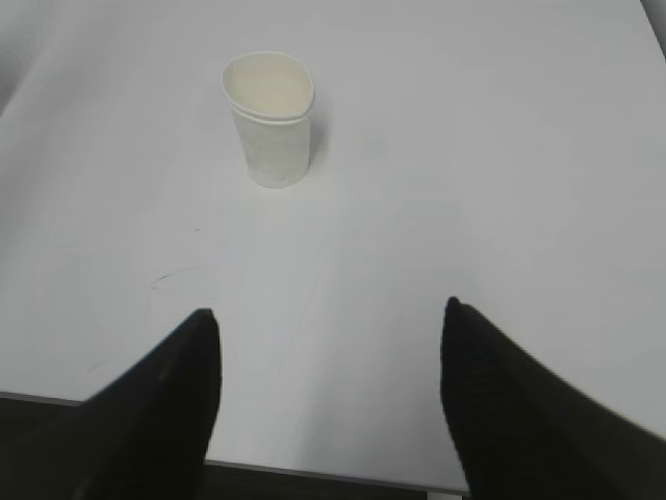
Prompt: Looking at this photo, what's the depth of the cup at <269, 117>?
1: 36 centimeters
2: 18 centimeters
Response: 1: 36 centimeters

Prompt: what is the distance from camera to the spot at <282, 133> minus the distance to the spot at <132, 470>
1: 56 centimeters
2: 30 centimeters
3: 16 centimeters
Response: 2: 30 centimeters

Prompt: Distance of the spot at <482, 153> from the lens?
1: 46 centimeters
2: 80 centimeters
Response: 1: 46 centimeters

Prompt: Does the spot at <105, 160> lie beyond 80 centimeters of the camera?
1: No
2: Yes
Response: 1: No

Prompt: Please compare the spot at <520, 238> and the spot at <415, 131> and say which is nearer to the camera.
1: the spot at <415, 131>
2: the spot at <520, 238>
Response: 2: the spot at <520, 238>

Prompt: Estimate the distance from the camera to the spot at <191, 34>.
1: 55 centimeters
2: 108 centimeters
Response: 1: 55 centimeters

